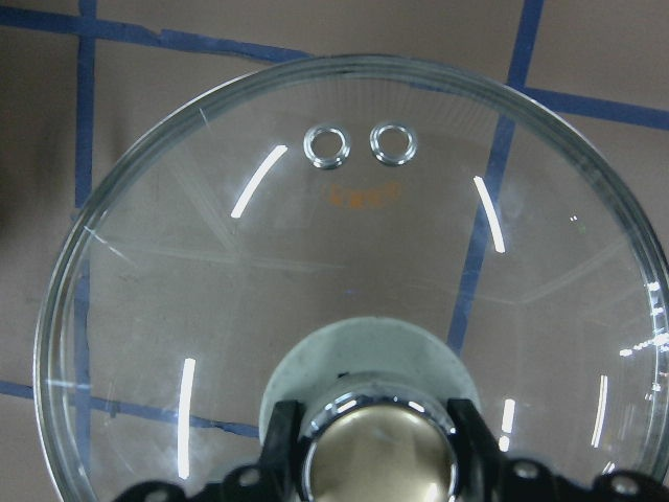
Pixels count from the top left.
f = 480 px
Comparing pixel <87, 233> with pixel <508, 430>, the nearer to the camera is pixel <87, 233>.
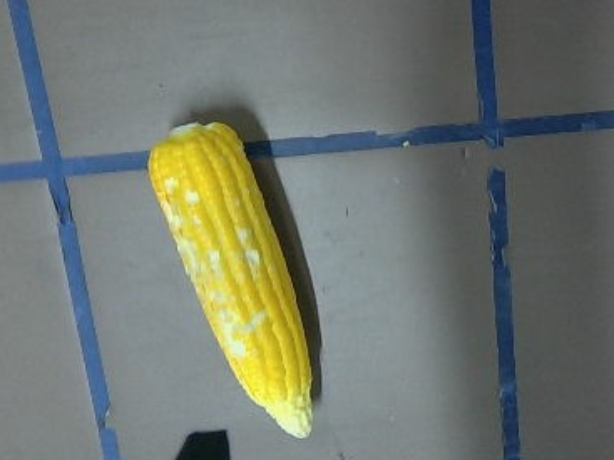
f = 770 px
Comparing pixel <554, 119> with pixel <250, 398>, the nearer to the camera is pixel <554, 119>.
